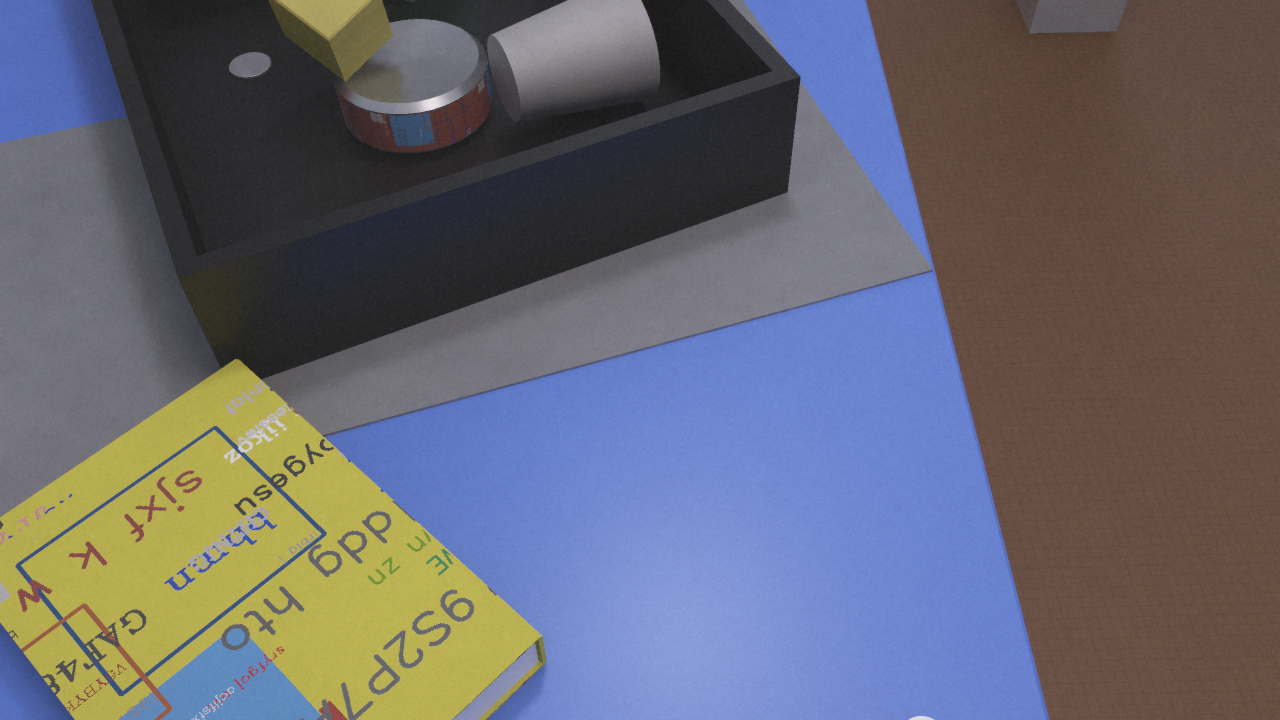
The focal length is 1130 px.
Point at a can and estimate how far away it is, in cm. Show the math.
Pixel: (418, 89)
Opposite edges: (338, 97), (488, 76)
Size in pixels = √((488 − 338)² + (97 − 76)²) = 151 px
True size ≈ 8.2 cm
Depth = focal length × true size / size in pixels = 1130 × 8.2 / 151 = 61.4 cm
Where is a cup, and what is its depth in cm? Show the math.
Pixel: (575, 59)
Opposite edges: (491, 69), (655, 42)
Size in pixels = √((655 − 491)² + (69 − 42)²) = 166 px
True size ≈ 9.0 cm
Depth = focal length × true size / size in pixels = 1130 × 9.0 / 166 = 61.3 cm
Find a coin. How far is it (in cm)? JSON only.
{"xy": [250, 65], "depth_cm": 67.9}
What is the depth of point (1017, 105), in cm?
178.8
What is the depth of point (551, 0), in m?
0.72
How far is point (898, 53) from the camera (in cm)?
188.0
